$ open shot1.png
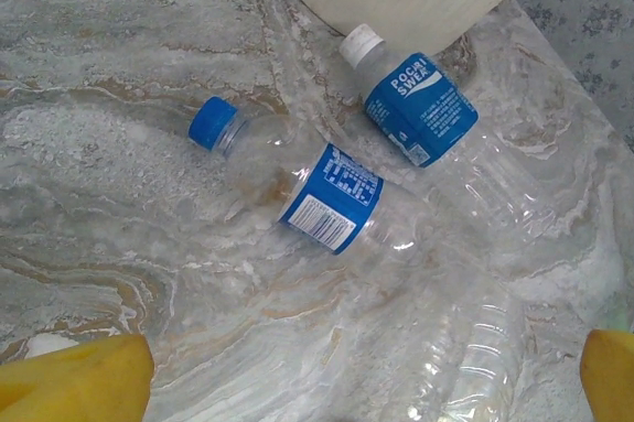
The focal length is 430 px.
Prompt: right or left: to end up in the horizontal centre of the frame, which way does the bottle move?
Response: Left.

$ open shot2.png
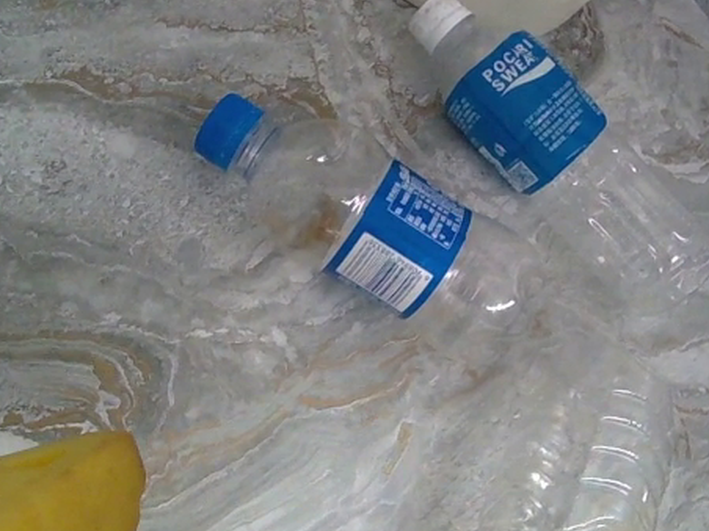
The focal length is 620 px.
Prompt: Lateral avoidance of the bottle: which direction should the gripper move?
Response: Left.

